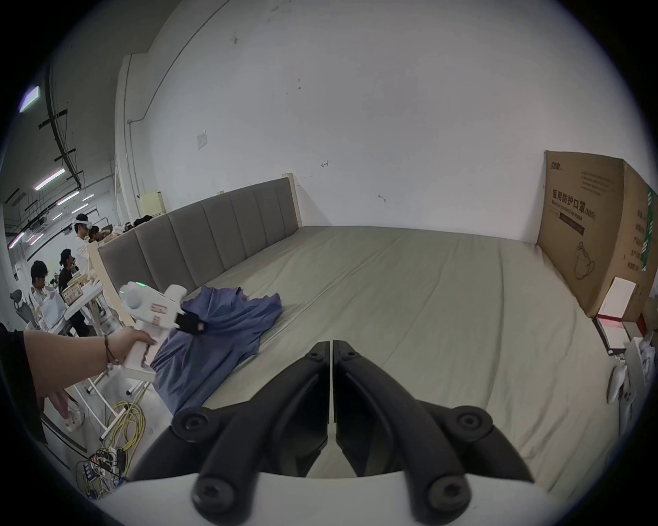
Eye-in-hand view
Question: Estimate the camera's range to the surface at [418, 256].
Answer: It's 70.3 cm away.

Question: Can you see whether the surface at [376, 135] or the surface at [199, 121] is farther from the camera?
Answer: The more distant is the surface at [199, 121].

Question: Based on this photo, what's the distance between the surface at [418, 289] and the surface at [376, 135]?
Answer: approx 82.4 cm

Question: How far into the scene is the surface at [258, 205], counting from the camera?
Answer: Its depth is about 99.5 cm.

